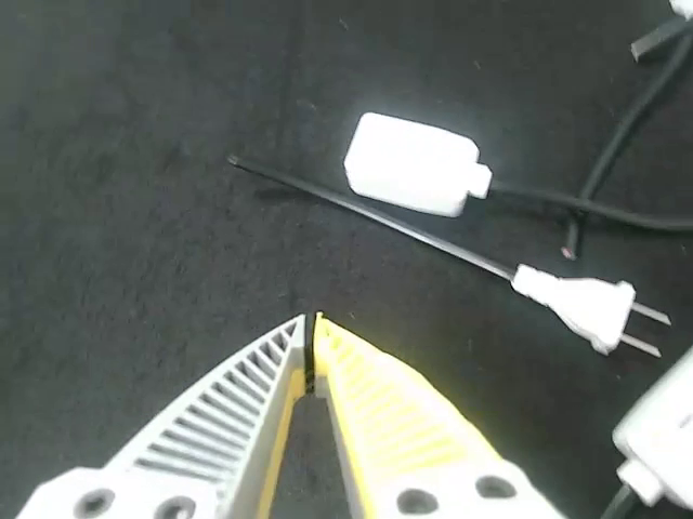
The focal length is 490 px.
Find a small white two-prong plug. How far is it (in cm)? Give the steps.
Pixel: (596, 307)
Edges: (573, 332), (610, 283)
Size in the image = sqrt((610 - 573)^2 + (332 - 283)^2) = 61 px
True size: about 2.2 cm
Distance from the camera = focal length * true size / size in the image = 490 * 2.2 / 61 = 17.7 cm
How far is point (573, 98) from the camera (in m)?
0.22
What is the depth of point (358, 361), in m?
0.11
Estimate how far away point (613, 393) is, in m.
0.18
